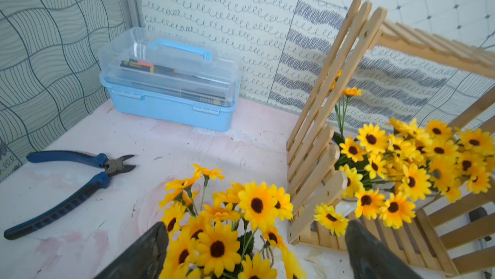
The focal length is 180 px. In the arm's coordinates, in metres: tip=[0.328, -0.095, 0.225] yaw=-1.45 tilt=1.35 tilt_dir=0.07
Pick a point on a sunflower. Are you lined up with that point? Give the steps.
Sunflower: at (213, 248)
Spot straight below the gripper: (236, 272)
Offset right in the picture ~ -0.019 m
Offset up in the picture ~ 0.013 m
Picture right, in the arm's axes = (cos(yaw), sin(yaw)) = (cos(-1.45), sin(-1.45)) = (0.121, -0.993)
Picture up, in the arm's axes = (-sin(yaw), cos(yaw)) = (0.993, 0.121)
Move = offset right * picture right + offset up * picture up = -0.019 * (0.121, -0.993) + 0.013 * (0.993, 0.121) = (0.011, 0.020) m
Target = tip + move = (0.328, -0.095) + (0.011, 0.020) = (0.339, -0.075) m
Distance to move = sqrt(0.011**2 + 0.020**2) = 0.023 m
Lined up (within 0.02 m)? 0.023 >= 0.02, so no
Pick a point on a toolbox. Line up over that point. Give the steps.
Toolbox: at (167, 78)
Spot straight below the gripper: (236, 272)
Offset right in the picture ~ -0.156 m
Offset up in the picture ~ 0.295 m
Picture right, in the arm's axes = (cos(yaw), sin(yaw)) = (cos(-1.45), sin(-1.45)) = (0.121, -0.993)
Picture up, in the arm's axes = (-sin(yaw), cos(yaw)) = (0.993, 0.121)
Move = offset right * picture right + offset up * picture up = -0.156 * (0.121, -0.993) + 0.295 * (0.993, 0.121) = (0.274, 0.191) m
Target = tip + move = (0.328, -0.095) + (0.274, 0.191) = (0.602, 0.096) m
Distance to move = sqrt(0.274**2 + 0.191**2) = 0.334 m
Already lined up (within 0.02 m)? 0.334 >= 0.02, so no
